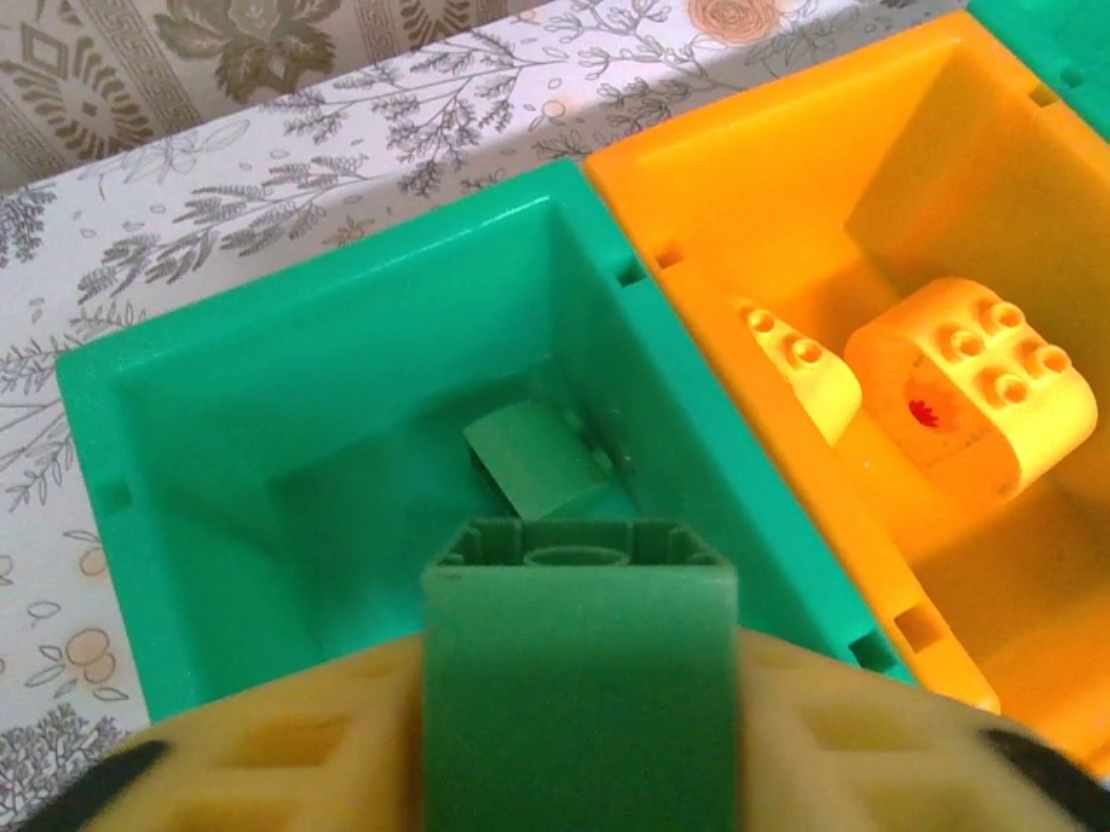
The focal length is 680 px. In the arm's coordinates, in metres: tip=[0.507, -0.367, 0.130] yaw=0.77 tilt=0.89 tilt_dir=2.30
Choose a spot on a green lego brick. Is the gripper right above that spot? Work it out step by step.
Green lego brick: at (576, 659)
Where the gripper would land: (573, 664)
Gap right in the picture ≈ -0.001 m
Gap up in the picture ≈ -0.001 m
Picture right, in the arm's axes = (cos(yaw), sin(yaw)) = (cos(0.77), sin(0.77)) = (0.718, 0.696)
Picture up, in the arm's axes = (-sin(yaw), cos(yaw)) = (-0.696, 0.718)
Move = gap right × picture right + gap up × picture up = -0.001 × (0.718, 0.696) + (-0.001) × (-0.696, 0.718) = (0.000, -0.001) m
Goal = tip + move = (0.507, -0.367) + (0.000, -0.001) = (0.507, -0.368) m
Length of the move = √(0.000² + (-0.001)²) = 0.001 m
Lined up (within 0.02 m)? 0.001 < 0.02, so yes
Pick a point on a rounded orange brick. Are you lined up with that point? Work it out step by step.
Rounded orange brick: at (972, 390)
Where the gripper would land: (573, 664)
Gap right in the picture ≈ 0.111 m
Gap up in the picture ≈ 0.072 m
Picture right, in the arm's axes = (cos(yaw), sin(yaw)) = (cos(0.77), sin(0.77)) = (0.718, 0.696)
Picture up, in the arm's axes = (-sin(yaw), cos(yaw)) = (-0.696, 0.718)
Move = gap right × picture right + gap up × picture up = 0.111 × (0.718, 0.696) + 0.072 × (-0.696, 0.718) = (0.030, 0.129) m
Goal = tip + move = (0.507, -0.367) + (0.030, 0.129) = (0.537, -0.238) m
Length of the move = √(0.030² + 0.129²) = 0.132 m
Lined up (within 0.02 m)? 0.132 ≥ 0.02, so no
